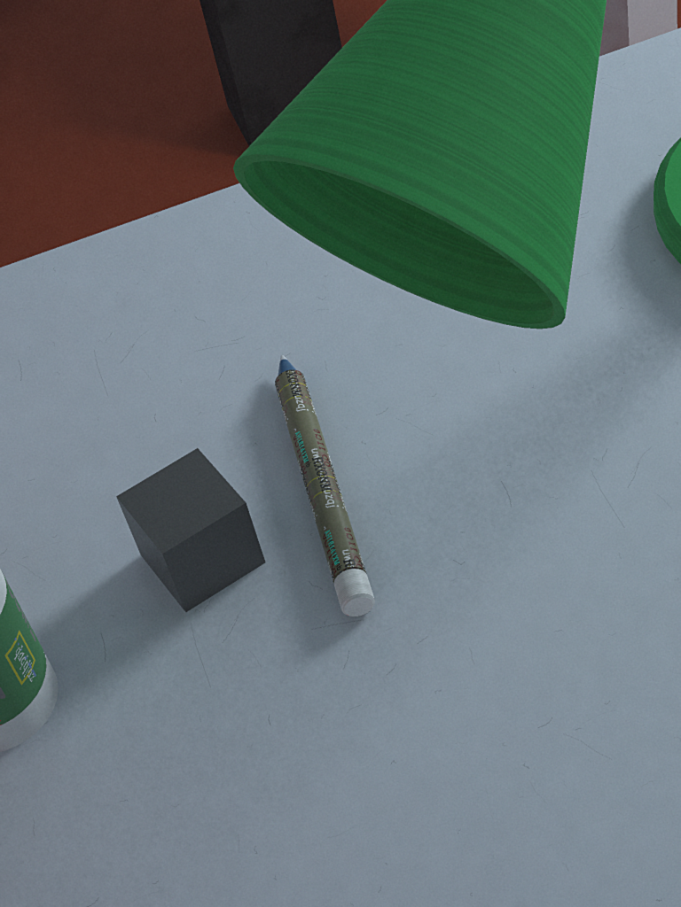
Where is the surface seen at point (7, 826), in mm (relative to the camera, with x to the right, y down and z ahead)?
(-117, 131, 569)

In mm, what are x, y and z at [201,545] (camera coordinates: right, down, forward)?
(-52, 34, 602)

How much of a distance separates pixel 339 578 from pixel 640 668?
0.115 metres

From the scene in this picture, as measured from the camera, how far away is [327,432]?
26.35 inches

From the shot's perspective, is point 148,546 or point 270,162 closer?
point 270,162

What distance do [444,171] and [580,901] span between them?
0.255 m

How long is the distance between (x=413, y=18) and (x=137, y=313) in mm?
359

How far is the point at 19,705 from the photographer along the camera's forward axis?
1.902 feet

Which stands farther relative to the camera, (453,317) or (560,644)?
(453,317)

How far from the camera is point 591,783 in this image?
54.2 centimetres

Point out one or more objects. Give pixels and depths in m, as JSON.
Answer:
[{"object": "marker", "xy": [324, 492], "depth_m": 0.630}]

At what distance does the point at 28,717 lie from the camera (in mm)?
587

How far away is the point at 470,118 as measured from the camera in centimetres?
38.4

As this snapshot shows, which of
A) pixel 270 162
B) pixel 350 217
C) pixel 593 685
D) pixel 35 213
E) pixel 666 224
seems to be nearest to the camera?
pixel 270 162

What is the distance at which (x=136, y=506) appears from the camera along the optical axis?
24.01 inches

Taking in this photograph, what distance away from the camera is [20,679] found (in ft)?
1.886

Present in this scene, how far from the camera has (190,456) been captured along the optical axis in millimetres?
622

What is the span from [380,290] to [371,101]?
13.19 inches
